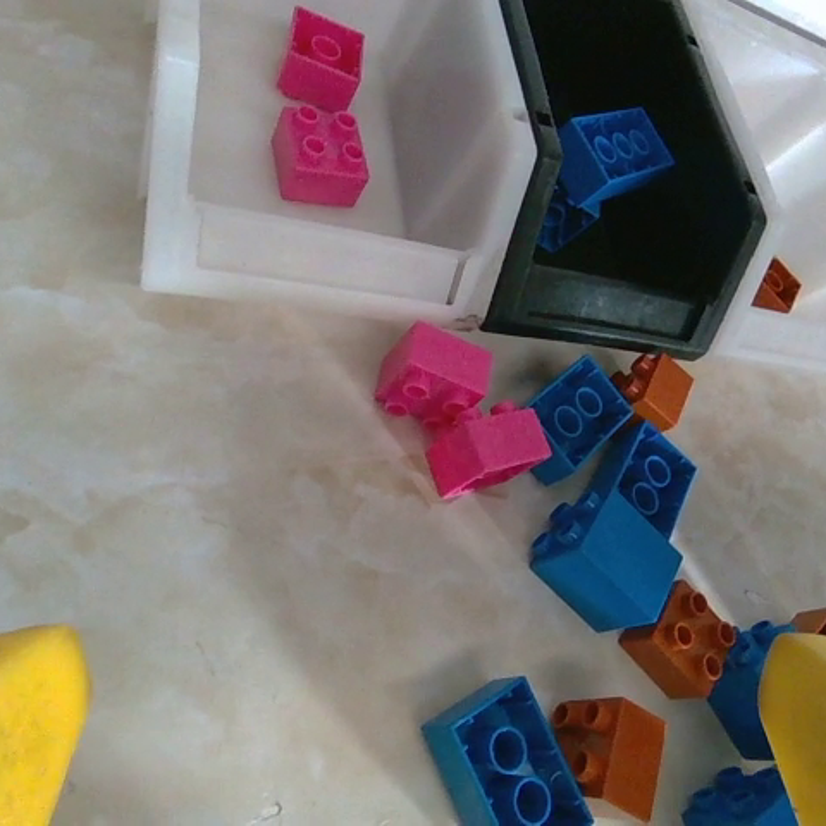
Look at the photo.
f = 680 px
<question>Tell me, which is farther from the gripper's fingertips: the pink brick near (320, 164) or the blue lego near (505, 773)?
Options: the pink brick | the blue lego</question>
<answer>the pink brick</answer>
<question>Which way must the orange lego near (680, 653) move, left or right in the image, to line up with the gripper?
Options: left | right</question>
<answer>left</answer>
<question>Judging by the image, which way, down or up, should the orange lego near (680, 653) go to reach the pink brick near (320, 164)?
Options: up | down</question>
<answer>up</answer>
